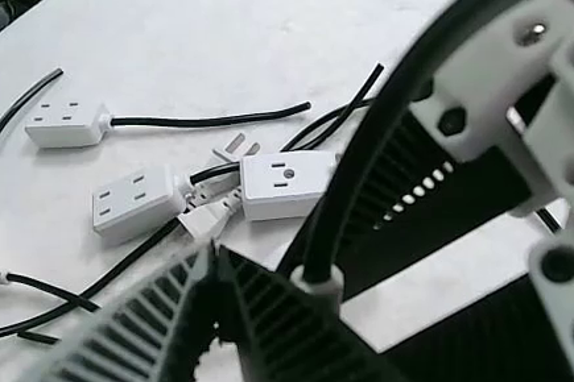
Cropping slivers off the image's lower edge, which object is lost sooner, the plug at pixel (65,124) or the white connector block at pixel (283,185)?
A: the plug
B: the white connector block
B
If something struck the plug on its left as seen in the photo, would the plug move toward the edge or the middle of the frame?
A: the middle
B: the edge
A
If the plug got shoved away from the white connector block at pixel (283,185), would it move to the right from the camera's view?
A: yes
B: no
B
